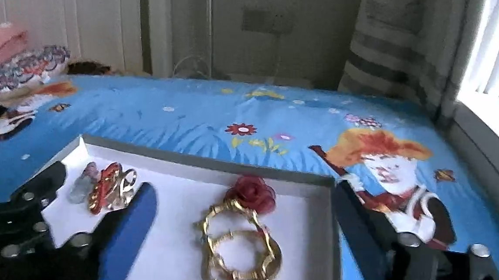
At what distance from the camera does the red fabric rose appear? Round it.
Answer:
9 in
would the red fabric rose be more than 4 in across
Answer:
No
